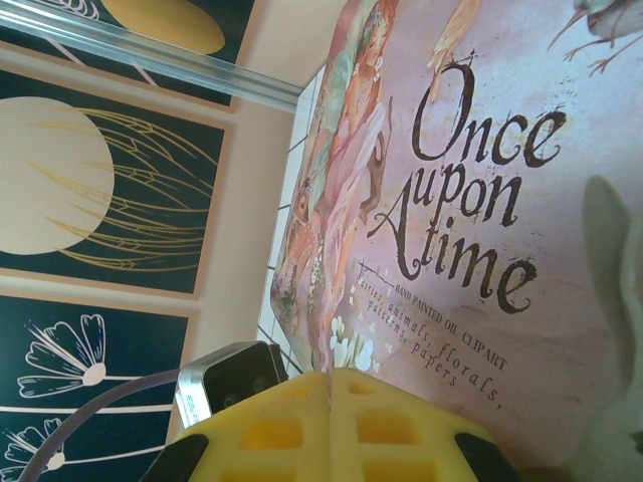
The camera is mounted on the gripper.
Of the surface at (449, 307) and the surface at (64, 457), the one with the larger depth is the surface at (64, 457).
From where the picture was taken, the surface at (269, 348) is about 21cm away.
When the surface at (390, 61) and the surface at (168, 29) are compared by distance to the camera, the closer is the surface at (390, 61).
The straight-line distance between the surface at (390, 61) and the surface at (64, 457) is 80cm.
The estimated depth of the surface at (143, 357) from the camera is 69cm.
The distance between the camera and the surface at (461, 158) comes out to 10cm.
